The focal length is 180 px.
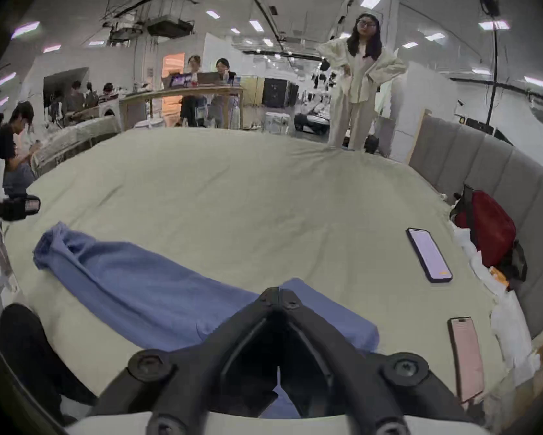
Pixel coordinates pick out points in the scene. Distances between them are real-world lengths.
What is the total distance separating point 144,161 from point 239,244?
21.54 inches

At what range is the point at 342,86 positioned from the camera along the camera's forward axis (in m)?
1.134

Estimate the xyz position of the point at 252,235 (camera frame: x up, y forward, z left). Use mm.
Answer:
(-32, 336, 36)

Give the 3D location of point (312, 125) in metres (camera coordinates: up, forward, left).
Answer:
(1.760, 3.185, -0.776)

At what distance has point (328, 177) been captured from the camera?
1.884 ft

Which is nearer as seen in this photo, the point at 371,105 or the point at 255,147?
the point at 255,147

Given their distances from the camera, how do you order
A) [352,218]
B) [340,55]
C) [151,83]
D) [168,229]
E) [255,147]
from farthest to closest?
[151,83], [340,55], [255,147], [352,218], [168,229]

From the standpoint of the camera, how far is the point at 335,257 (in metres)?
0.308

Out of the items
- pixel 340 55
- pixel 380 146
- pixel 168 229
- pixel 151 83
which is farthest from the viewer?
pixel 151 83

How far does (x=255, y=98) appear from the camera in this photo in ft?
21.463

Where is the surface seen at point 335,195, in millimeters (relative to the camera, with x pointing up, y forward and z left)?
(58, 482, -174)

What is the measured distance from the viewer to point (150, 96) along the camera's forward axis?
153.8cm

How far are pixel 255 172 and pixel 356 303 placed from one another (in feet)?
1.454

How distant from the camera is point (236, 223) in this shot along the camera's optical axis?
1.167 feet

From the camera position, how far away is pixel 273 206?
0.414 m

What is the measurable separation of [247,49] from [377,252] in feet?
28.829

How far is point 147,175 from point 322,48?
1.492m

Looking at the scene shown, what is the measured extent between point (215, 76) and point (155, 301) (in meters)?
2.348

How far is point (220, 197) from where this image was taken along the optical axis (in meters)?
0.420

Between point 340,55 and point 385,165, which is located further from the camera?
point 340,55

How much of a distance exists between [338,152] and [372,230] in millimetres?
592

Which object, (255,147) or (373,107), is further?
(373,107)

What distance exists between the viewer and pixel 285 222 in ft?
1.222
